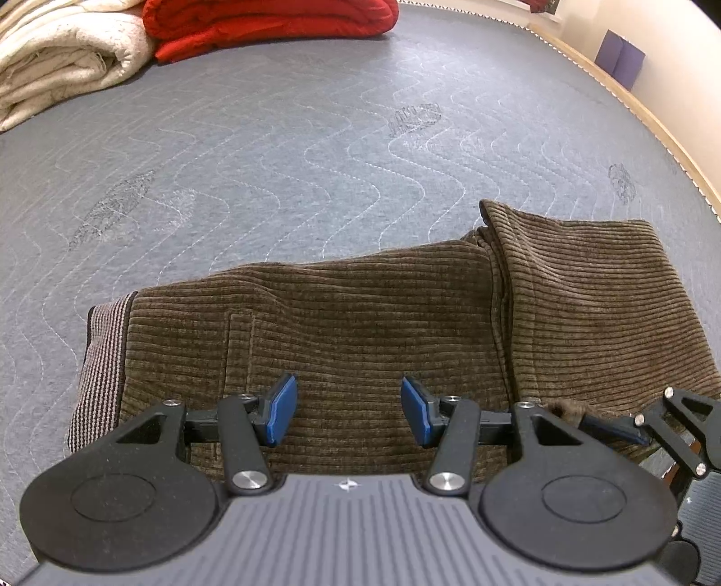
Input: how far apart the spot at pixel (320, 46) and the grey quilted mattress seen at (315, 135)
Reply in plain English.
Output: A string stretched from the spot at pixel (320, 46) to the grey quilted mattress seen at (315, 135) would measure 39.1 centimeters.
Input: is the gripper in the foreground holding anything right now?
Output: no, its jaws are open and empty
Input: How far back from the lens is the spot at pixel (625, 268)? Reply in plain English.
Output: The distance from the camera to the spot at pixel (625, 268) is 25.9 centimeters.
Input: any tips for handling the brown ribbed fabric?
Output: pinch it by an edge and lift slowly so it doesn't bunch up.
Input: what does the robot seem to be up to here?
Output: probably folding clothes on a bed
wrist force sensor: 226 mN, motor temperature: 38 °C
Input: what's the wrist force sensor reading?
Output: the wrist force sensor reads 226 mN.
